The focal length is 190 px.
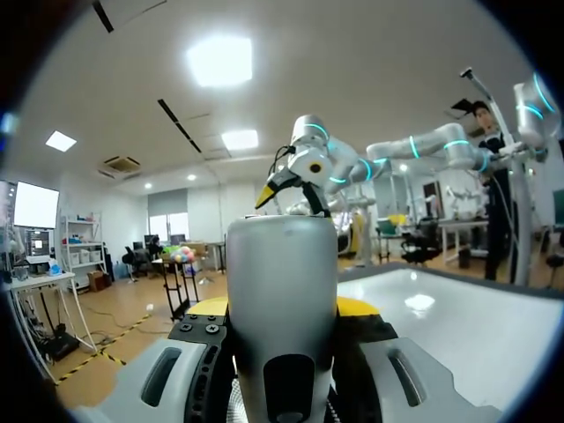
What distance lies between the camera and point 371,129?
303.8cm

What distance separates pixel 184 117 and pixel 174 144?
87.5 cm

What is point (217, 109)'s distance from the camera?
211.3 cm

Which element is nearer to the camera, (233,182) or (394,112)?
(394,112)

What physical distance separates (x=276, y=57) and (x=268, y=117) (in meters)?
1.203

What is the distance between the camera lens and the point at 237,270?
0.243 ft

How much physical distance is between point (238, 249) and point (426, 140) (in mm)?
817

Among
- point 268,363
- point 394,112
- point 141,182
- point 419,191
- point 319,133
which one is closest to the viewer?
point 268,363

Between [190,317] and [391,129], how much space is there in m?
4.016

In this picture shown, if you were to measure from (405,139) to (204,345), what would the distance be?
87.3cm

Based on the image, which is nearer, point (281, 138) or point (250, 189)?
point (281, 138)

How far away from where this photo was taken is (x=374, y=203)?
79.43 inches

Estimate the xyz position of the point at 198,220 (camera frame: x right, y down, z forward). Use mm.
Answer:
(-2371, 78, 4676)

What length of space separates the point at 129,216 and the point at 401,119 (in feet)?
22.307

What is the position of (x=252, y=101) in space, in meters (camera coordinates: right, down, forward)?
(-0.447, -1.537, 2.101)

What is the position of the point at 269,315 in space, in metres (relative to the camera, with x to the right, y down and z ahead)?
(-0.007, 0.040, 0.068)

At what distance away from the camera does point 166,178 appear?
384.0cm

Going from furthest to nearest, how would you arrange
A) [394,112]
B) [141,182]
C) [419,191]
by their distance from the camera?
[419,191], [141,182], [394,112]

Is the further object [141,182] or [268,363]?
[141,182]

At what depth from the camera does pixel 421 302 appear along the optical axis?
320mm

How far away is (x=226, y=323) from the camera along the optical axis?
7.2 centimetres

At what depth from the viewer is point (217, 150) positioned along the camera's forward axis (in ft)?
11.046

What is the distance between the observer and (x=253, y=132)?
287.3 cm
